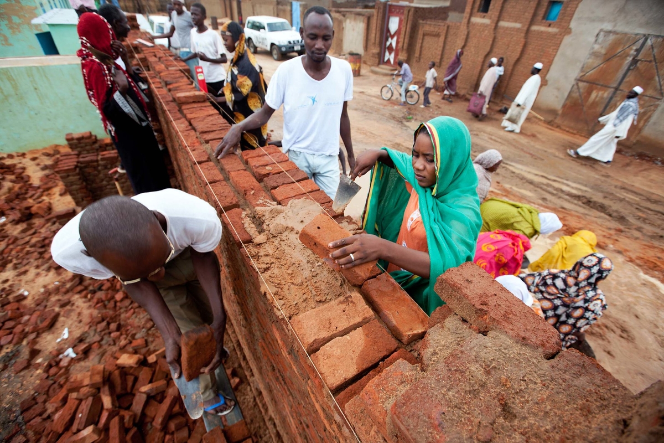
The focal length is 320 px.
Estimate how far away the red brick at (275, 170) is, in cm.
242.0
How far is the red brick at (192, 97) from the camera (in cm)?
354.5
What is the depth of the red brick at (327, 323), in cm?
139.2
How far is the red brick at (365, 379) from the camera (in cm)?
121.5
